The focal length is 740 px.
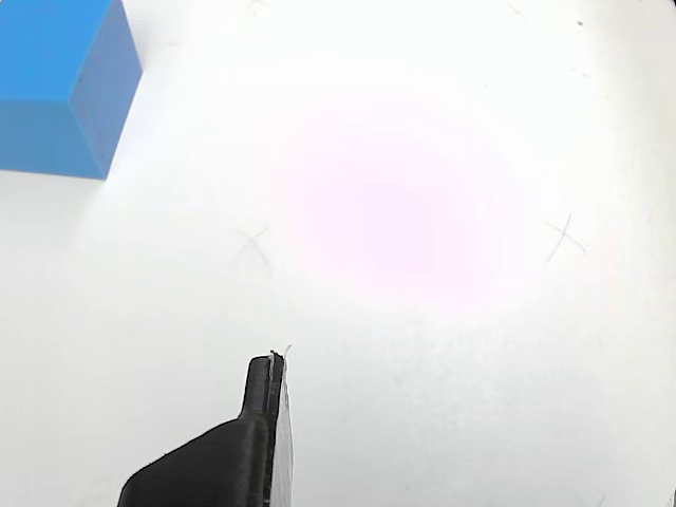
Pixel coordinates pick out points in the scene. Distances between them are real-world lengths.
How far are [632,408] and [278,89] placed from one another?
0.561 ft

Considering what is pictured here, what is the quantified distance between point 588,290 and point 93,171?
17.7 centimetres

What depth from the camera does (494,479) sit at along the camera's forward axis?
0.695 ft

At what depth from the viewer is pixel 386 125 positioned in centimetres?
26.0

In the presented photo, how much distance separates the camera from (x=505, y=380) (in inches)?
8.85

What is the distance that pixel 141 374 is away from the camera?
219 mm

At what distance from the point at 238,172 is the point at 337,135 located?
0.124 ft

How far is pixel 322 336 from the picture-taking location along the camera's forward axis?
0.228 metres

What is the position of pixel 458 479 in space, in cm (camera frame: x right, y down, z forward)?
(3.1, 6.8, 21.2)

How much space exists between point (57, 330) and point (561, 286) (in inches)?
6.70

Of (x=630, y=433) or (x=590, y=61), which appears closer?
(x=630, y=433)

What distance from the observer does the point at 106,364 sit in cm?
21.9

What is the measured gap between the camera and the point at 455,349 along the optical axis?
0.748 feet

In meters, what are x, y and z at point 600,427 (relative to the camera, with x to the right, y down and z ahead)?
(0.079, 0.056, 0.220)

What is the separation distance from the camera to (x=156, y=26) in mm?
276

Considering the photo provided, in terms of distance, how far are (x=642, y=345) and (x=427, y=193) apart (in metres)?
0.093

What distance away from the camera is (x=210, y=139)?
0.834 ft

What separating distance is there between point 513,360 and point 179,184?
5.03 inches

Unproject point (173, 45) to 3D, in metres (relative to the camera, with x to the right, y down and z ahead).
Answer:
(-0.073, -0.084, 0.272)
